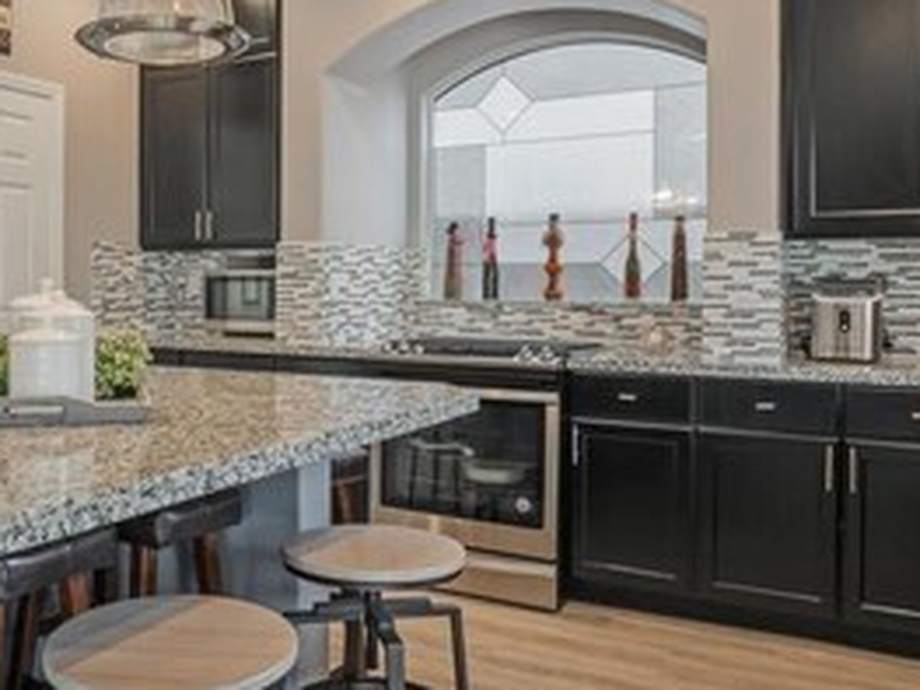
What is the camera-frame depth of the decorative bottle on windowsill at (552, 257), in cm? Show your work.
Edges: (553, 212), (553, 302)
True size across the line of sight ≈ 40.6 cm
Size in pixels = 302 - 212 = 90 px
Focal length ≈ 1020 px
Distance = focal length · true size / size in pixels = 1020 · 40.6 / 90 = 460.1 cm
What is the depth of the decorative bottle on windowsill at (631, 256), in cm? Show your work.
Edges: (632, 212), (631, 301)
True size across the line of sight ≈ 38.3 cm
Size in pixels = √((632 - 631)² + (301 - 212)²) = 89 px
Distance = focal length · true size / size in pixels = 1020 · 38.3 / 89 = 438.9 cm
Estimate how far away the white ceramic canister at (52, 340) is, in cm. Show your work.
Edges: (48, 277), (48, 401)
True size across the line of sight ≈ 23.3 cm
Size in pixels = 401 - 277 = 124 px
Distance = focal length · true size / size in pixels = 1020 · 23.3 / 124 = 191.7 cm
